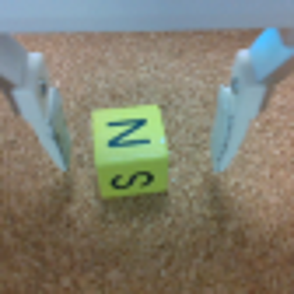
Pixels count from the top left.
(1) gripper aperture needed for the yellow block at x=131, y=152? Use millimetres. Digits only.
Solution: 33
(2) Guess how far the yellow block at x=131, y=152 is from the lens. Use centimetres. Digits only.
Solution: 17.2
